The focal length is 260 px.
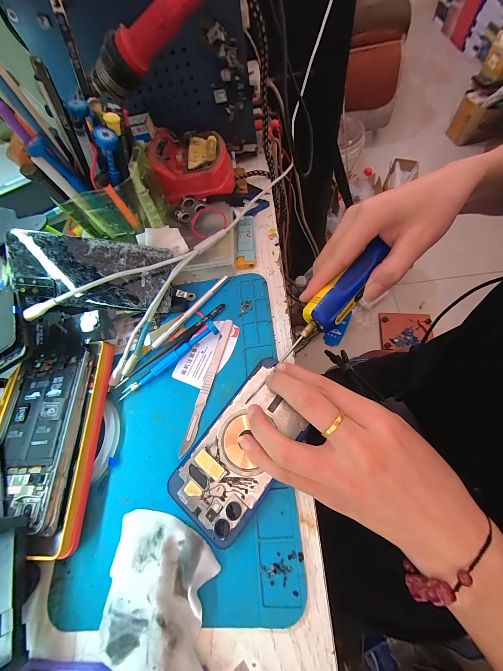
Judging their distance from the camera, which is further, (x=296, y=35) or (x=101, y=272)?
(x=296, y=35)

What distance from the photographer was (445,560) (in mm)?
168

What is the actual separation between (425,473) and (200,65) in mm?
440

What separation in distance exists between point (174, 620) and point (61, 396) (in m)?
0.20

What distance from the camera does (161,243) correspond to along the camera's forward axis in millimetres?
283

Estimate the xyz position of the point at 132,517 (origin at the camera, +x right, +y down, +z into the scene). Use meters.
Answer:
(-0.097, 0.149, 0.212)

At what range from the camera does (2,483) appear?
0.22 metres

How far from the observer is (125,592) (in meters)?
0.18

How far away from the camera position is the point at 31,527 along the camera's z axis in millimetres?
202

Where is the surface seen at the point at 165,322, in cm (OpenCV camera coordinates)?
(-9.7, -1.5, 29.0)

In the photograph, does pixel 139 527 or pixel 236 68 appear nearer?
pixel 139 527

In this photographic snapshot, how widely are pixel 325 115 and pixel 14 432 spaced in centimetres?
78.8

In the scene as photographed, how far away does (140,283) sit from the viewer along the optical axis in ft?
0.90

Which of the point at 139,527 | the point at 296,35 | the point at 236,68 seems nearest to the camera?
the point at 139,527

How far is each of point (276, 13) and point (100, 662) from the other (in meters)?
0.68

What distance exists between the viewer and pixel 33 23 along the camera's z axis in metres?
0.24

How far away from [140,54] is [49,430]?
33.3 cm

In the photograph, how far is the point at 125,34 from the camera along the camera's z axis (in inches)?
8.32

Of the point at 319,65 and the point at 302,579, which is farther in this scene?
the point at 319,65

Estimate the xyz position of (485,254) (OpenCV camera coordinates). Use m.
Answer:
(1.071, -0.371, 1.184)

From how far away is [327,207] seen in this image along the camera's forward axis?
0.88m

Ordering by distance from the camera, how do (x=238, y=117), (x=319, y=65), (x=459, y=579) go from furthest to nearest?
(x=319, y=65)
(x=238, y=117)
(x=459, y=579)

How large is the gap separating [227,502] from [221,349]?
132 mm
